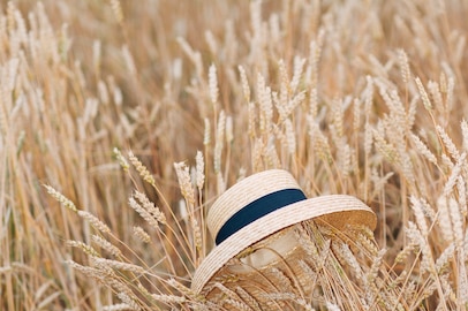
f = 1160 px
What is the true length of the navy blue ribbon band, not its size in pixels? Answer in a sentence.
End to end, the navy blue ribbon band spans about 0.17 m.

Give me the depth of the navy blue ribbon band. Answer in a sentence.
The camera sees the navy blue ribbon band at a depth of 2.07 m.

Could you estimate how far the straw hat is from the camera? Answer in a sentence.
The range from the camera to the straw hat is 1.96 m.

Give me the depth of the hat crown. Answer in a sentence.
The distance from the camera to the hat crown comes out to 2.08 m.

